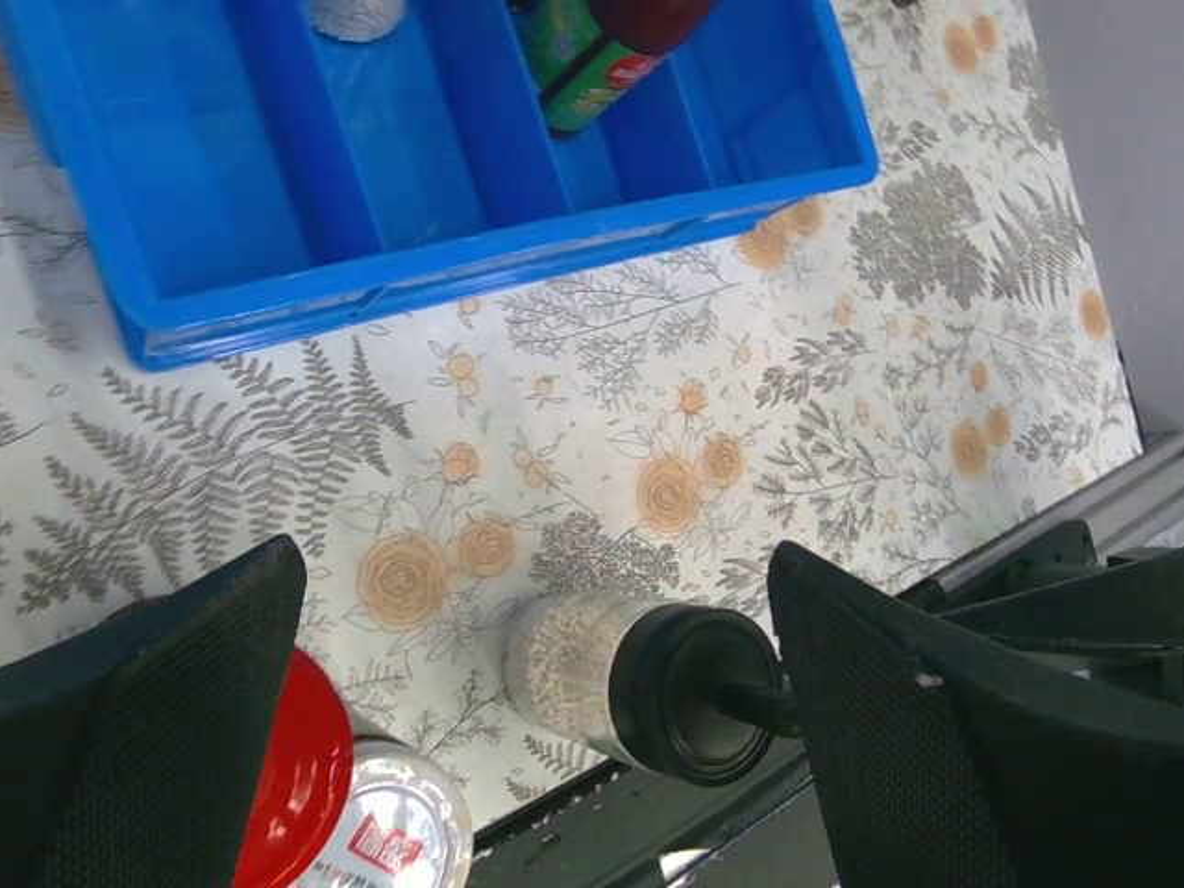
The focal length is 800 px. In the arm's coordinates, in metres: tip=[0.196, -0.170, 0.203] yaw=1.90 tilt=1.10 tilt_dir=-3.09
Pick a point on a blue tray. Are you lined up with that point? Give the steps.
Blue tray: at (324, 184)
Where the gripper would land, going straight down: (306, 565)
Offset right in the image ≈ -0.008 m (measured parallel to the ground, though from here the point appears right of the landing spot)
Offset up in the image ≈ 0.146 m
Image right, in the arm's axes = (cos(yaw), sin(yaw)) = (cos(1.90), sin(1.90)) = (-0.323, 0.946)
Image up, in the arm's axes = (-sin(yaw), cos(yaw)) = (-0.946, -0.323)
Move = offset right × image right + offset up × image up = -0.008 × (-0.323, 0.946) + 0.146 × (-0.946, -0.323) = (-0.136, -0.055) m
New position = tip + move = (0.196, -0.170) + (-0.136, -0.055) = (0.060, -0.225) m
Distance to move = √((-0.136)² + (-0.055)²) = 0.147 m
Lined up (within 0.02 m)? 0.147 ≥ 0.02, so no
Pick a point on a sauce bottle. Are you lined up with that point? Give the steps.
Sauce bottle: at (596, 41)
Where the gripper would land, going straight down: (306, 565)
Offset right in the image ≈ 0.083 m
Offset up in the image ≈ 0.207 m
Image right, in the arm's axes = (cos(yaw), sin(yaw)) = (cos(1.90), sin(1.90)) = (-0.323, 0.946)
Image up, in the arm's axes = (-sin(yaw), cos(yaw)) = (-0.946, -0.323)
Move = offset right × image right + offset up × image up = 0.083 × (-0.323, 0.946) + 0.207 × (-0.946, -0.323) = (-0.223, 0.012) m
New position = tip + move = (0.196, -0.170) + (-0.223, 0.012) = (-0.027, -0.158) m
Distance to move = √((-0.223)² + 0.012²) = 0.223 m
Lined up (within 0.02 m)? 0.223 ≥ 0.02, so no
